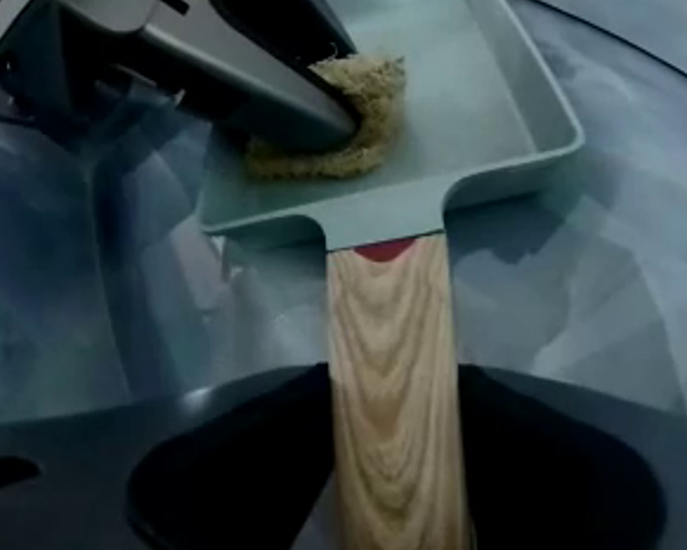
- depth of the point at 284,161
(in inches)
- 7.0 inches.
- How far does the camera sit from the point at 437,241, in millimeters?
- 113 millimeters.
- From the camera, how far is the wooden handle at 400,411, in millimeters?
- 98 millimeters.
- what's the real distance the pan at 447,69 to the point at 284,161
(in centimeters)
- 10.9 centimeters.
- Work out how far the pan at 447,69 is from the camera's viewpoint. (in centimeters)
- 17.8 centimeters.
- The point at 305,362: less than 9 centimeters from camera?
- No.
